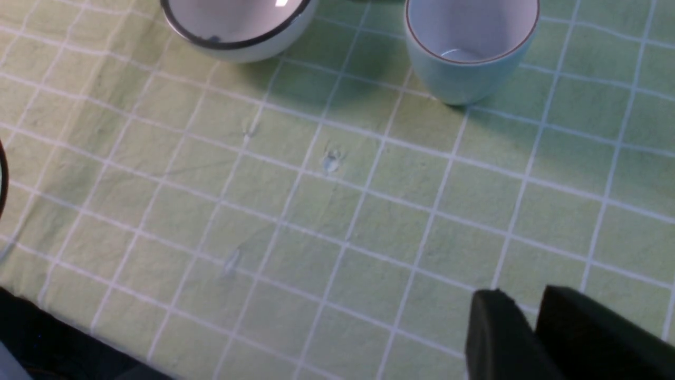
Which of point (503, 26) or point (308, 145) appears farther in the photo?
point (308, 145)

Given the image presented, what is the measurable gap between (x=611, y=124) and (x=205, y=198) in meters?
0.28

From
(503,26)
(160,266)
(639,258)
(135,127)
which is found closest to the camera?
(639,258)

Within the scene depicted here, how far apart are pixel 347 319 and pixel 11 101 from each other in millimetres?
330

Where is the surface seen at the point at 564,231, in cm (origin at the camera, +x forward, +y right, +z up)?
(29.7, 13.5, -2.1)

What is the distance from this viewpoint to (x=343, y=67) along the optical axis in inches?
13.97

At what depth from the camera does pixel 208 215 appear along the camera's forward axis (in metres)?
0.34

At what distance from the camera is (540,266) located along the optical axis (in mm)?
294

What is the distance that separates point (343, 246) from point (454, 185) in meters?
0.08

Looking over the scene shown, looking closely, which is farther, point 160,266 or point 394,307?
point 160,266

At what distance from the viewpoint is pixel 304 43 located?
36.6 cm

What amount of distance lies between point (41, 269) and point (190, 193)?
4.73 inches

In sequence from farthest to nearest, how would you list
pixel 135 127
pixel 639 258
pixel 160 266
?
pixel 135 127, pixel 160 266, pixel 639 258

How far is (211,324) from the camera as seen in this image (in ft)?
1.03

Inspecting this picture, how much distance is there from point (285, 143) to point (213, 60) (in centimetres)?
9.4

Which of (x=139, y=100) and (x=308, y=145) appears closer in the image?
(x=308, y=145)

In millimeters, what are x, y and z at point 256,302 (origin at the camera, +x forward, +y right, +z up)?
(315, -59, -69)

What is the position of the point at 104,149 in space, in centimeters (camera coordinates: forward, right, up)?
(36.6, -18.5, 3.8)

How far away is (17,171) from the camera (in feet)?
1.23

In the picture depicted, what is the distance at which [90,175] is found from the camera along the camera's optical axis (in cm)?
36.2

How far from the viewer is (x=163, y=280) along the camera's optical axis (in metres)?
0.33

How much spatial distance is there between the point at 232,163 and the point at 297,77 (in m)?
0.08

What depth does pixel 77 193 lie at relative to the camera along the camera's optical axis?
1.177ft
